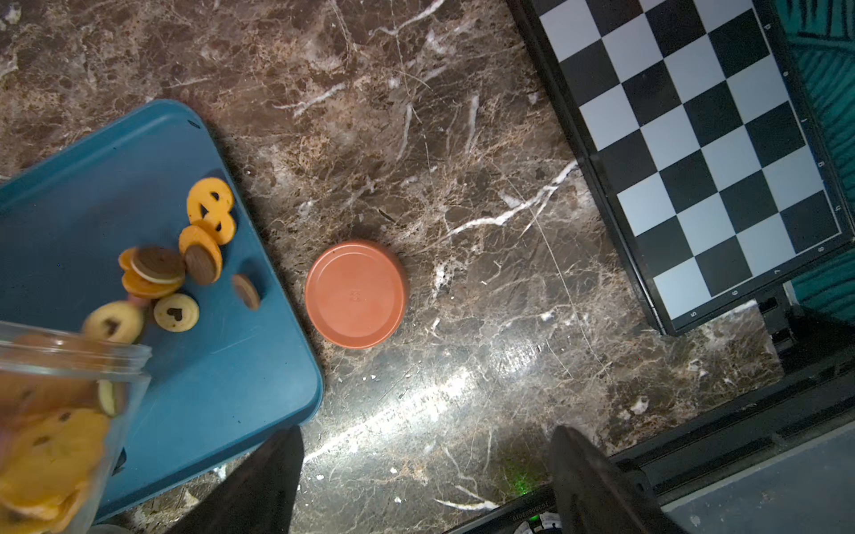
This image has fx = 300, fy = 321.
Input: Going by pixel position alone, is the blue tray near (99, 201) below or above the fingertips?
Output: above
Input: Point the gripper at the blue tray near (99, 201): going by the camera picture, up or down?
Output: up
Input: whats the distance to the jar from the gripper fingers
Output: 0.197 metres
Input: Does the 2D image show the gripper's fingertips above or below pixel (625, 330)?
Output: below
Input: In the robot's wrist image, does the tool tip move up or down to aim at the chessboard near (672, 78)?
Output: up
